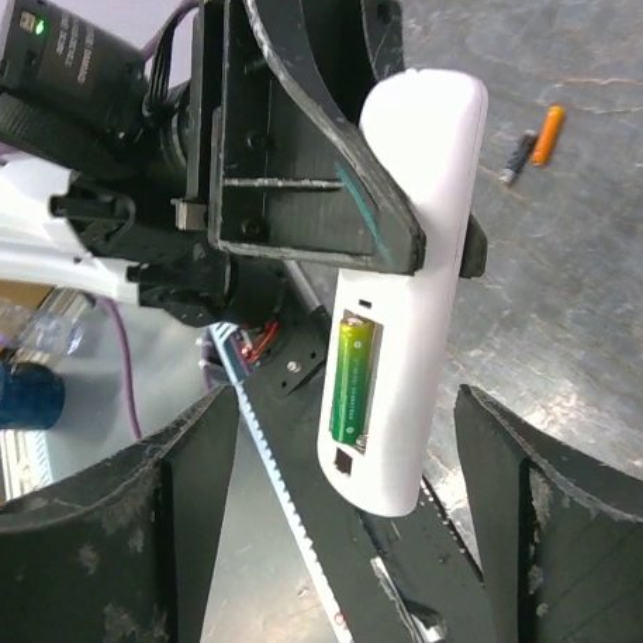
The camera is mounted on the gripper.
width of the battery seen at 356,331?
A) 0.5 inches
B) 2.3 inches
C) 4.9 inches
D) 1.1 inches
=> A) 0.5 inches
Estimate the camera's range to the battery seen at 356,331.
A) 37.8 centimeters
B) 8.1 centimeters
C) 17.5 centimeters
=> C) 17.5 centimeters
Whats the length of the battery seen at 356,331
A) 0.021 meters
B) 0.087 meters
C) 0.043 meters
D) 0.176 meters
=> C) 0.043 meters
